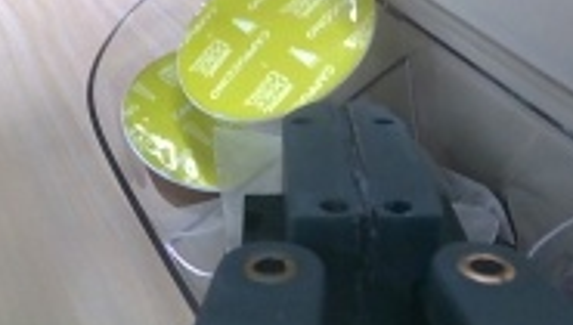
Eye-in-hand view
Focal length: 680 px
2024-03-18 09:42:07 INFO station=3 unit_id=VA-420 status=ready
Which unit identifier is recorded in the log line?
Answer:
The recorded unit identifier is VA-420.
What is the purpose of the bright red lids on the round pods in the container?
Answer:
The lids are yellow-green, not red.
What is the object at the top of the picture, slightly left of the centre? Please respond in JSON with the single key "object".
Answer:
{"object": "coffee pod"}
What's the distance between the spot at (x=66, y=280) and the yellow-green pod seen at (x=280, y=38)?
Answer:
Approximately 16.5 cm.
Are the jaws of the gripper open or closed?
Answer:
Closed, or very nearly so.
